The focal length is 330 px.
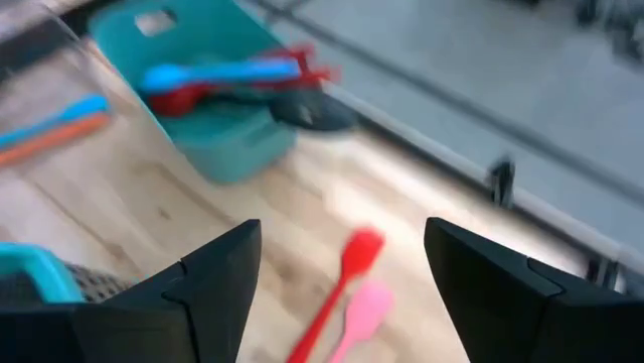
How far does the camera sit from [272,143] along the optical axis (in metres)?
0.406

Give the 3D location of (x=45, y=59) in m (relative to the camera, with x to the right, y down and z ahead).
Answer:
(-0.460, -0.198, 0.543)

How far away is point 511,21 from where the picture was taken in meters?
2.126

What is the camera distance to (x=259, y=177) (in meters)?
0.451

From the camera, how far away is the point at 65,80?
523 millimetres

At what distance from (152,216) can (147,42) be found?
255mm

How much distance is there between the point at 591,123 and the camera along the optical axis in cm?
170.3

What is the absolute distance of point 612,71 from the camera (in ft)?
6.255

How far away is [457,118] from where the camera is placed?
1.701m

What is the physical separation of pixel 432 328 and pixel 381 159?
8.90 inches

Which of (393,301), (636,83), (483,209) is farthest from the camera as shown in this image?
(636,83)

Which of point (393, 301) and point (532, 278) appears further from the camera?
point (393, 301)

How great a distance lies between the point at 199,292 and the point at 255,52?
47.6 cm

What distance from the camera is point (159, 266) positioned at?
14.92 inches

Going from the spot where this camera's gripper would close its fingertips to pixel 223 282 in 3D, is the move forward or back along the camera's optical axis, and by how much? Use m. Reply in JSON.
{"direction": "back", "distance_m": 0.035}

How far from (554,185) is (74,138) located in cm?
180.1

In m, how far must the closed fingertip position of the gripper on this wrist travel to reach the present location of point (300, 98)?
0.262

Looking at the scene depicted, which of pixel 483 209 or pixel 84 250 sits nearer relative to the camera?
pixel 84 250

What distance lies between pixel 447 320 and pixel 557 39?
239.1 centimetres

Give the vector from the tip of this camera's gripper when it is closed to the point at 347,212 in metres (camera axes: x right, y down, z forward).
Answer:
(0.026, 0.026, 0.323)

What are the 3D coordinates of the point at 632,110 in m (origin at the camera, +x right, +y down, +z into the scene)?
(1.686, -0.365, 1.749)

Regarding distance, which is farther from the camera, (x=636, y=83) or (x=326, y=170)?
(x=636, y=83)

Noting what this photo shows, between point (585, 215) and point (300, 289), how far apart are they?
63.63 inches

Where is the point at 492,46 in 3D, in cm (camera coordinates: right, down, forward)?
(105.7, -80.4, 198.9)

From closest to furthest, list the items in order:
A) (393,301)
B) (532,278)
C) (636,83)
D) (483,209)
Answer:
(532,278)
(393,301)
(483,209)
(636,83)

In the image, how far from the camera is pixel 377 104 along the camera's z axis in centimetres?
173.0

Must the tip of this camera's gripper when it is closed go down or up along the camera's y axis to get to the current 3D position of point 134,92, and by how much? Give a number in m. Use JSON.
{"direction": "up", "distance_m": 0.129}
